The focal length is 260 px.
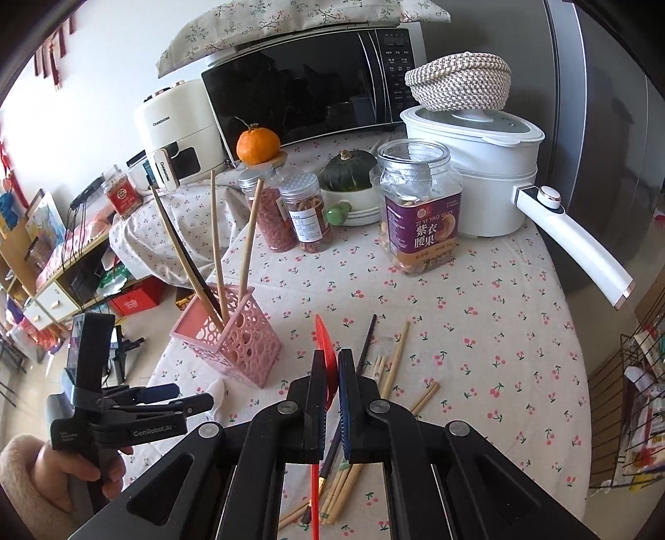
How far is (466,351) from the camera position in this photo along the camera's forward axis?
25.4 cm

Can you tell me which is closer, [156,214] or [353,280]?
[353,280]

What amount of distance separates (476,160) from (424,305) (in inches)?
7.91

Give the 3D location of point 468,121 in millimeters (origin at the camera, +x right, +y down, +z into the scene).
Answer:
(193, -248, 271)

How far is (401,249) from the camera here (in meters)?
0.310

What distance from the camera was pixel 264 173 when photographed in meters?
0.327

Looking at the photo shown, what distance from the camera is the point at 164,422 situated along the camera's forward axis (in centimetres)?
14.8

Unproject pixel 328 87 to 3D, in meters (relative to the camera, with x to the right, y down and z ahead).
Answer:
(-0.012, -0.427, 0.406)

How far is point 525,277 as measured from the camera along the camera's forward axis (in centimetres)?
29.3

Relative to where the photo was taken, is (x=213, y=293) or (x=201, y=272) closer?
(x=213, y=293)

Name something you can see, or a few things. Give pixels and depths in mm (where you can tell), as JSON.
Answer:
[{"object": "white cooker", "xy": [478, 166], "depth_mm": 261}, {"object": "holder", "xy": [233, 337], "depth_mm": 227}, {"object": "red plastic spoon", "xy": [323, 345]}, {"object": "bowl", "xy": [361, 203], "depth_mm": 380}, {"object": "microwave", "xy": [308, 87], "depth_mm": 402}]

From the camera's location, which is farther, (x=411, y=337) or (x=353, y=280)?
(x=353, y=280)

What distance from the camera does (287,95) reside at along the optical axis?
1.341 ft

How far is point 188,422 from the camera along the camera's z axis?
0.832 feet

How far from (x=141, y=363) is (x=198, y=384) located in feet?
2.319

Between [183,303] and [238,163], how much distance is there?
0.449 metres

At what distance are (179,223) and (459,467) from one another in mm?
719

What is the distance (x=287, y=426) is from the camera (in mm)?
72
